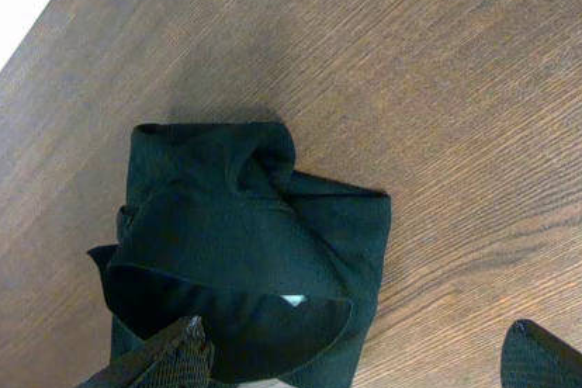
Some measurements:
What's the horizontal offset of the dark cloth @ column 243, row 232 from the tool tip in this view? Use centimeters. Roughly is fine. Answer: left by 7
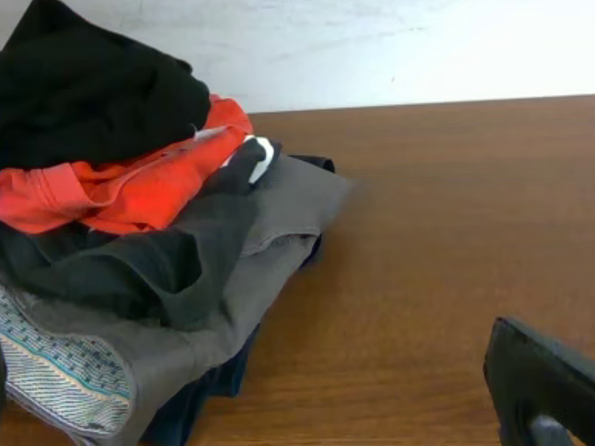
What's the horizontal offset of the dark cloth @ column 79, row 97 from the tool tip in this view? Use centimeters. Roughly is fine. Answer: left by 9
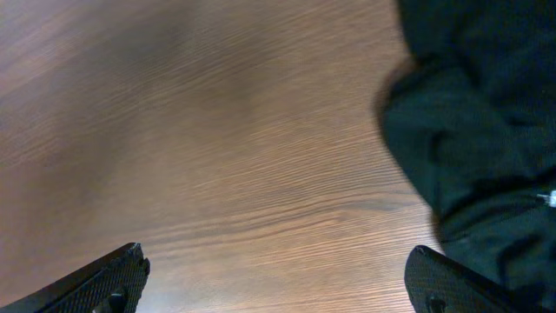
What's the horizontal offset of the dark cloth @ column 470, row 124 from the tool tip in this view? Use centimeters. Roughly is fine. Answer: right by 16
